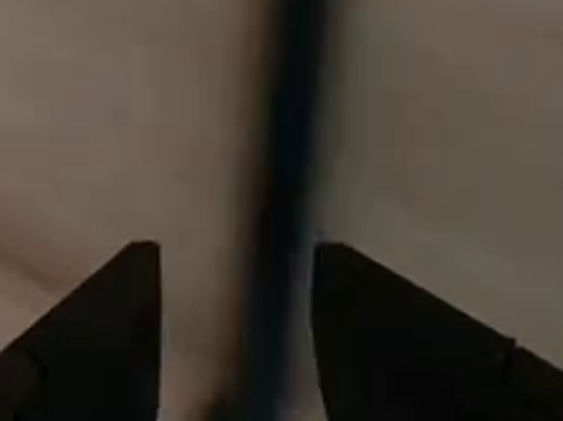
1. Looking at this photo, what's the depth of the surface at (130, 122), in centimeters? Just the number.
11.6
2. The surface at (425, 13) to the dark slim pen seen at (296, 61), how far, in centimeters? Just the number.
1.9
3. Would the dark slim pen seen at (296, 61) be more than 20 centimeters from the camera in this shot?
No
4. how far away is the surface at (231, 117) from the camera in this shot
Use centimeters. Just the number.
11.7
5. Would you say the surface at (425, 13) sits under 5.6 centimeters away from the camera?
No
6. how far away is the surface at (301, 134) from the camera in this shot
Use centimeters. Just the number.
11.8
